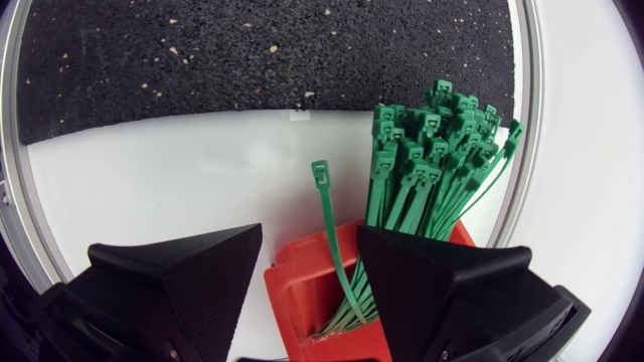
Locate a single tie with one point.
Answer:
[336,246]

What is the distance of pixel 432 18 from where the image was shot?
0.496 ft

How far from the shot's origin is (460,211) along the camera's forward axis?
11.5 cm

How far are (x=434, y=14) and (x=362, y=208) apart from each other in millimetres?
196

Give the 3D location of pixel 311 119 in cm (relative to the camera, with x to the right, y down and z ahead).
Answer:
(-0.1, -3.7, 16.3)

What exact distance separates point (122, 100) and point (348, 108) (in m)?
0.158

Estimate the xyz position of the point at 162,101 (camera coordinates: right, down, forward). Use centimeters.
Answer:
(-9.4, -4.3, 11.7)

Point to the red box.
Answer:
[299, 290]

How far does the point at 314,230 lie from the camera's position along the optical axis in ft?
0.648

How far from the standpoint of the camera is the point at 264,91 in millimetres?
136

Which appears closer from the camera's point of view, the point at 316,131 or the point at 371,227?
the point at 371,227

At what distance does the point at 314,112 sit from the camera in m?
0.162

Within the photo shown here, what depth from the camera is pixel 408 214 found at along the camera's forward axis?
4.20 inches

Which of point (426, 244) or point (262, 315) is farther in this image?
point (262, 315)

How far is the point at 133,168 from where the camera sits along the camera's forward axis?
13.2 cm

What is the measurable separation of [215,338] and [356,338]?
0.249 metres

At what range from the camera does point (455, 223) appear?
0.139 metres

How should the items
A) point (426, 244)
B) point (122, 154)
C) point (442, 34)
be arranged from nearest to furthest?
point (426, 244) → point (122, 154) → point (442, 34)

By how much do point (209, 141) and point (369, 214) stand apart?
11.4 cm
